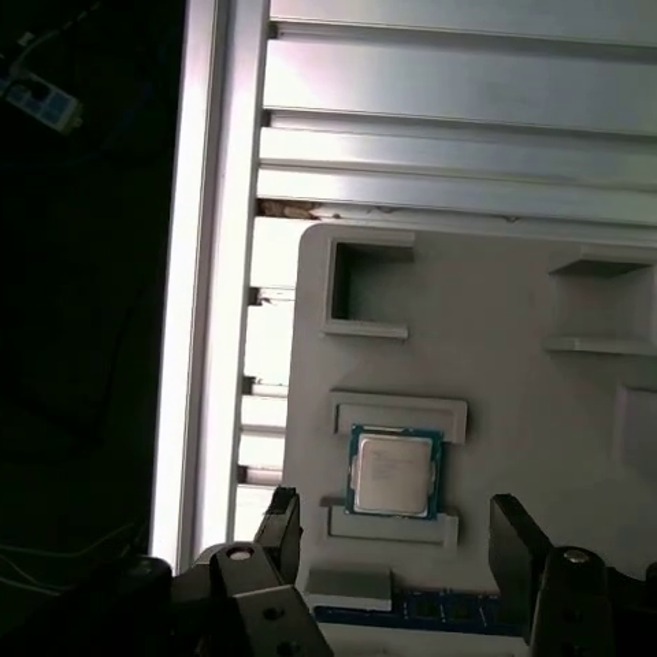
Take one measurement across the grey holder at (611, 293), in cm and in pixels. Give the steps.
Physical size ~ 3.9 cm
Edges: (604, 353), (610, 249)
Apparent size = sqrt((610 - 604)**2 + (353 - 249)**2) = 104 px
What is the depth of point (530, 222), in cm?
24.2
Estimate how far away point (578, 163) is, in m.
0.241
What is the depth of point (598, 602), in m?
0.089
